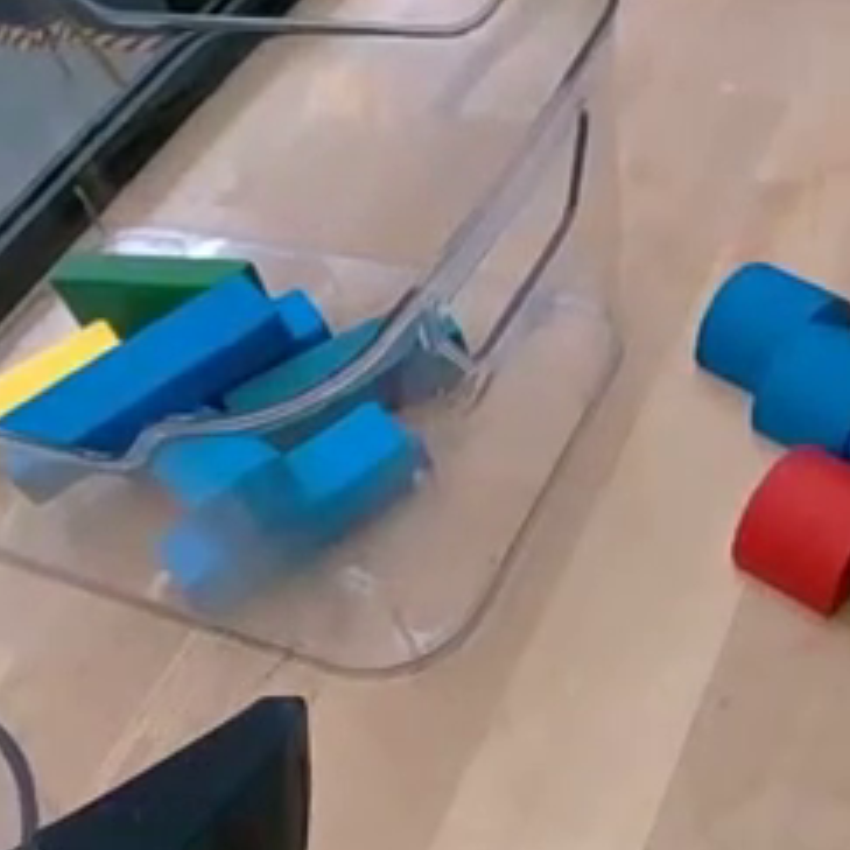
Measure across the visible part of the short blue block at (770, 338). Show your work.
True size ~ 3.3 cm
Edge pixels: (745, 389), (800, 279)
Apparent size = sqrt((800 - 745)**2 + (389 - 279)**2) = 123 px
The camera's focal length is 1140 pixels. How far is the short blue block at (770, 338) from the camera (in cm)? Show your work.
Distance from the camera = focal length * true size / apparent size = 1140 * 3.3 / 123 = 30.6 cm
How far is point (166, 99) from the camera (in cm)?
47.6
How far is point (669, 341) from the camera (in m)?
0.340
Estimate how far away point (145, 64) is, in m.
0.480
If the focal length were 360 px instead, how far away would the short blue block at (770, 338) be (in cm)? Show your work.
Distance from the camera = focal length * true size / apparent size = 360 * 3.3 / 123 = 9.7 cm
